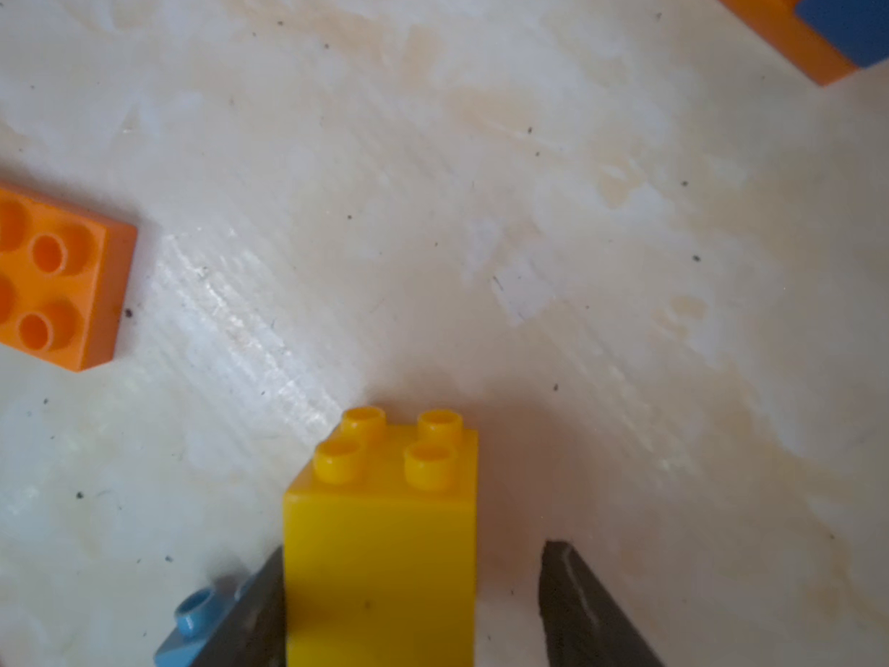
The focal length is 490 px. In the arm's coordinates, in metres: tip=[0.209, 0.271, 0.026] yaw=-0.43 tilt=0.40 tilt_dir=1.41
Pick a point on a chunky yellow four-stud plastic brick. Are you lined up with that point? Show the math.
Chunky yellow four-stud plastic brick: pixel (380, 577)
Going straight down, the gripper lands at: (419, 575)
Offset right in the image ~ -0.005 m
Offset up in the image ~ 0.010 m
Image right, in the arm's axes = (cos(yaw), sin(yaw)) = (cos(-0.43), sin(-0.43)) = (0.909, -0.417)
Image up, in the arm's axes = (-sin(yaw), cos(yaw)) = (0.417, 0.909)
Move = offset right * image right + offset up * image up = -0.005 * (0.909, -0.417) + 0.010 * (0.417, 0.909) = (0.000, 0.011) m
New position = tip + move = (0.209, 0.271) + (0.000, 0.011) = (0.209, 0.282) m
Distance to move = sqrt(0.000**2 + 0.011**2) = 0.011 m
Lined up (within 0.02 m)? 0.011 < 0.02, so yes
